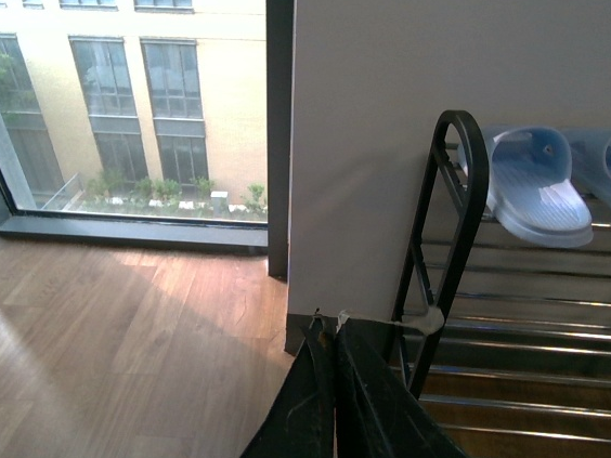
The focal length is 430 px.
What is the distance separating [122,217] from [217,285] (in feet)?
1.174

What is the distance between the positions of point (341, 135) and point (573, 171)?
25.8 centimetres

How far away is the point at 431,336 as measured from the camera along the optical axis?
0.469 meters

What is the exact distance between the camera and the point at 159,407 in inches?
27.52

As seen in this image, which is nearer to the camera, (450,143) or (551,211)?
(551,211)

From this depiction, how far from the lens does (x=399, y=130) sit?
530mm

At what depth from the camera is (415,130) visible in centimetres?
52.9

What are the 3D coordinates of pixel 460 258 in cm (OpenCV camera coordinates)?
(14.9, 2.8, 41.8)

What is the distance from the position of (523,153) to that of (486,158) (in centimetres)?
10.5

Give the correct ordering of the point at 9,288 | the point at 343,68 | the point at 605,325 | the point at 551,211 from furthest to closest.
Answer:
the point at 9,288
the point at 605,325
the point at 343,68
the point at 551,211

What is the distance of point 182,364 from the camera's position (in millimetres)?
772

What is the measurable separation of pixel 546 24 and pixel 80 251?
104.1 centimetres

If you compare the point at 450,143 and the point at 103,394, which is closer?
the point at 450,143

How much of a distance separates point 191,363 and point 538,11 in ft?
2.375

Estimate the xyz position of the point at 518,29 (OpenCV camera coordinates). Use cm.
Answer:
(22.4, -21.0, 46.3)

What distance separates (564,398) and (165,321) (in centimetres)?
74.6

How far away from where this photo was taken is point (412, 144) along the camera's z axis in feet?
1.765

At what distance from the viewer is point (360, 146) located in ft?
1.788

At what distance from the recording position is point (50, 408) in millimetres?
691

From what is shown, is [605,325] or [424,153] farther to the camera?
[605,325]

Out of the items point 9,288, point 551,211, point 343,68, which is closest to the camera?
point 551,211

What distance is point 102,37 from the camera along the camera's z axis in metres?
0.864

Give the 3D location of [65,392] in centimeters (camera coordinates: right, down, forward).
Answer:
(-41.2, 28.1, 71.9)
